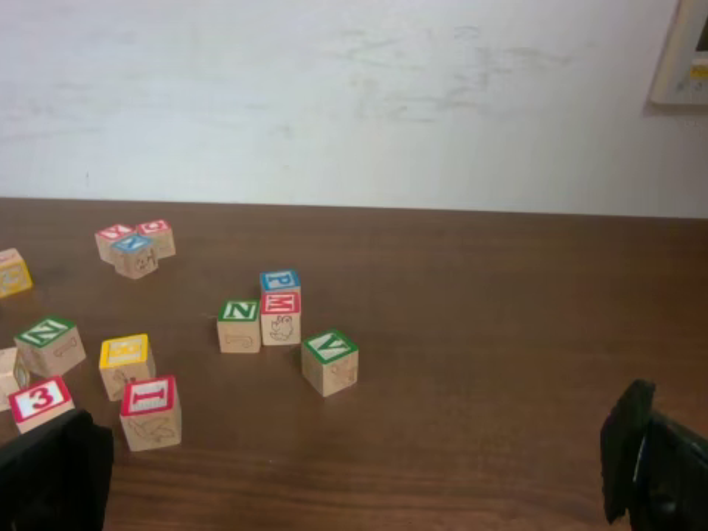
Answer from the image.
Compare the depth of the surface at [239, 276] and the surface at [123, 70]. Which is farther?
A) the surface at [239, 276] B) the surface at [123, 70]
B
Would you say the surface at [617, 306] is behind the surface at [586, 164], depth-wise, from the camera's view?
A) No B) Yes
A
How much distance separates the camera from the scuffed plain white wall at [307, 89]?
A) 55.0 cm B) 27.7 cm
A
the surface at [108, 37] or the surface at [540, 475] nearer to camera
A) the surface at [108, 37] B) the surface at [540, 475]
B
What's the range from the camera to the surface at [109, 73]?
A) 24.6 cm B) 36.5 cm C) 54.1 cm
C
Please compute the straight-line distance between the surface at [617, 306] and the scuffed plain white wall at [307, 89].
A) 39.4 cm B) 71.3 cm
A
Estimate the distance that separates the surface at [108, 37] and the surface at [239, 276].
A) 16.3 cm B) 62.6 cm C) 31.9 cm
C
